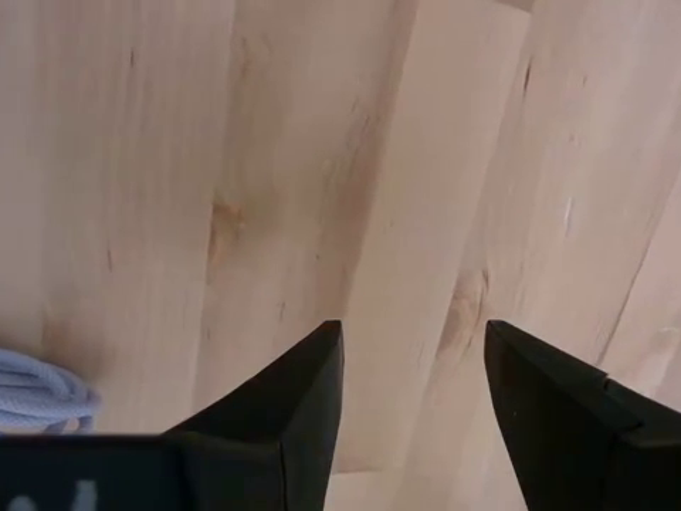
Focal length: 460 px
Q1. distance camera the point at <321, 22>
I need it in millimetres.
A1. ~138 mm

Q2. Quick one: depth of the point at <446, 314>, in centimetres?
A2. ~18.8 cm

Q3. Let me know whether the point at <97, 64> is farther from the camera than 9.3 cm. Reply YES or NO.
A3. YES

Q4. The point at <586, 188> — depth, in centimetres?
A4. ~18.2 cm

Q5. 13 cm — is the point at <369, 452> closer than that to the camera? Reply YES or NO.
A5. NO

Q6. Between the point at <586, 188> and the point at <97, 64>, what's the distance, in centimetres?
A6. ~17.8 cm

